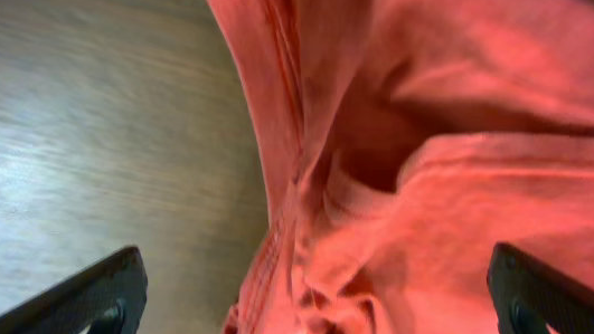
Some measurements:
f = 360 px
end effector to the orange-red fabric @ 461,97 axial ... 2.2 in
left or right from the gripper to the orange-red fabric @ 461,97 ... Right
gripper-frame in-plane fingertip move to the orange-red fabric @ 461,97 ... Right: 2.1 in, then up: 1.0 in
